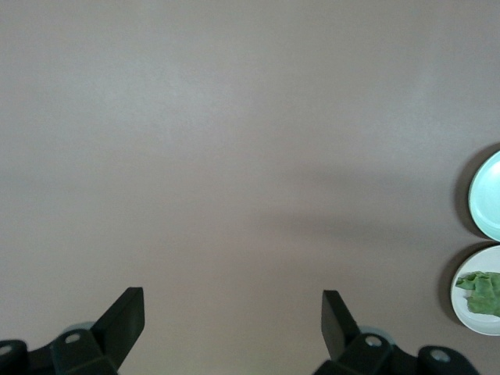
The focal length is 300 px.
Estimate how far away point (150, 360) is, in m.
0.67
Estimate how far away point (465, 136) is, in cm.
57.4
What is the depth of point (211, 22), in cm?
54.3
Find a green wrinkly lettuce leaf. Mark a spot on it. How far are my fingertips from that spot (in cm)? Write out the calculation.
Where the fingertips would meet: pixel (233, 305), depth ≈ 16.4 cm
Green wrinkly lettuce leaf: pixel (483, 301), depth ≈ 60.9 cm
Forward = object depth - fingertip depth = 60.9 - 16.4 = 44.5 cm
Right of the fingertips ≈ 47.8 cm
Down from the fingertips ≈ 16.2 cm
Straight-line distance = √(forward² + right² + down²) = √(44.5² + 47.8² + 16.2²) = 67.3 cm
